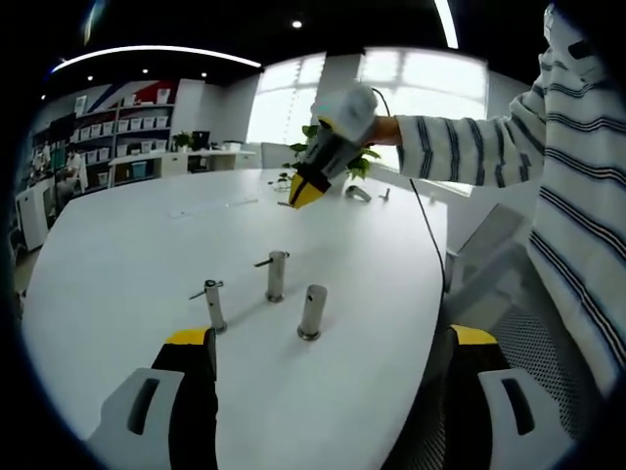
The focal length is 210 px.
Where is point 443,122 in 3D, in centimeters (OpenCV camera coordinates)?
(17.4, -17.6, 23.7)

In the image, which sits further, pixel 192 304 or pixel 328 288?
pixel 328 288

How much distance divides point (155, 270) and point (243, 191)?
53.9 centimetres

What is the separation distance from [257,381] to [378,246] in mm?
403

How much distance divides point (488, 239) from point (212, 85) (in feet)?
21.38

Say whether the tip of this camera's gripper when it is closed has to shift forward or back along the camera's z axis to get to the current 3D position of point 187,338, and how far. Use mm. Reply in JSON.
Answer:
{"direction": "back", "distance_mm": 39}

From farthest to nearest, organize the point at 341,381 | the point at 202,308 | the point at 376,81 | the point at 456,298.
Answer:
the point at 376,81
the point at 456,298
the point at 202,308
the point at 341,381

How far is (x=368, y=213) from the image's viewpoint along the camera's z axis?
29.22 inches

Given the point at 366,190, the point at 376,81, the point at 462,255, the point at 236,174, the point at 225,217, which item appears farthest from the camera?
the point at 376,81

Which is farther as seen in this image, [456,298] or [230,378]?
[456,298]

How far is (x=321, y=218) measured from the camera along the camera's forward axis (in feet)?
1.93

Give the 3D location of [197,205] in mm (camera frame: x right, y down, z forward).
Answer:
(-378, -103, 512)

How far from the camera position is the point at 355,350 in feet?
0.68

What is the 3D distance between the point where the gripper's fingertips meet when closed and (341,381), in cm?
9.6

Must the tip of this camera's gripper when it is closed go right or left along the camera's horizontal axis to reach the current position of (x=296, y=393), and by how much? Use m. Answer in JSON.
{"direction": "left", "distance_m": 0.031}

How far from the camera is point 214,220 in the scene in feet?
1.44

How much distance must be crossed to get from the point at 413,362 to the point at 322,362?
0.353ft

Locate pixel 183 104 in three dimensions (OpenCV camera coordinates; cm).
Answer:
(-359.6, -340.8, 339.6)

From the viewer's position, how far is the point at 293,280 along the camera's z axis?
30.6 centimetres

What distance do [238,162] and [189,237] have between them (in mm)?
3116

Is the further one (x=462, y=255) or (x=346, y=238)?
(x=462, y=255)

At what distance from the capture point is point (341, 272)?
35.4cm

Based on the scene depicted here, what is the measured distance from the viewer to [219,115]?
4.33m

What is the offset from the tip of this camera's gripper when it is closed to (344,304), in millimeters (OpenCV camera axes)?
(22, 30, 164)

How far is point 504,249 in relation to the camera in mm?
238

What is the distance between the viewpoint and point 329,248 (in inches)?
16.92

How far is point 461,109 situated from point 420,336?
2697 millimetres
